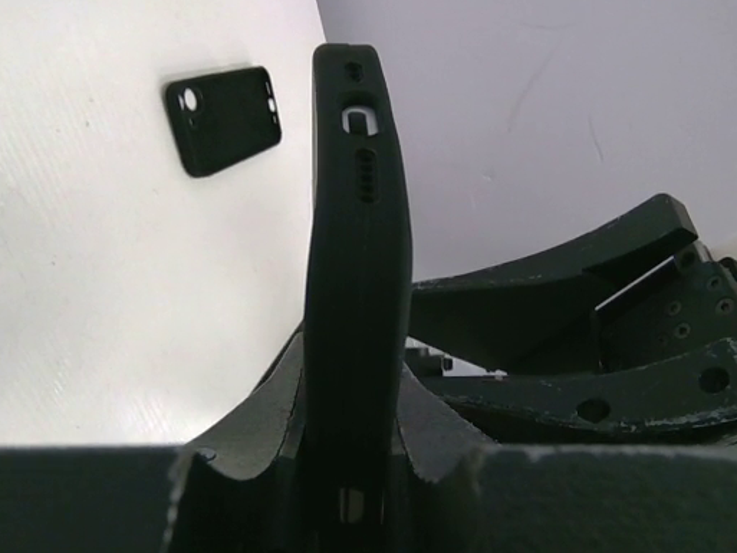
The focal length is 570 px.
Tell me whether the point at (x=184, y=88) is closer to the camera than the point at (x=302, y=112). yes
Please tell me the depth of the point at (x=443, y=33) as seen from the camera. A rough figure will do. Depth: 694 mm.
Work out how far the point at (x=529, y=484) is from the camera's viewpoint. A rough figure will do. Looks like 33 mm.
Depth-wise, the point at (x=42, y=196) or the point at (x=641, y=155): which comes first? The point at (x=42, y=196) is in front.
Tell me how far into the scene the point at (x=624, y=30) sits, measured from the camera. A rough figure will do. Its depth is about 644 mm.
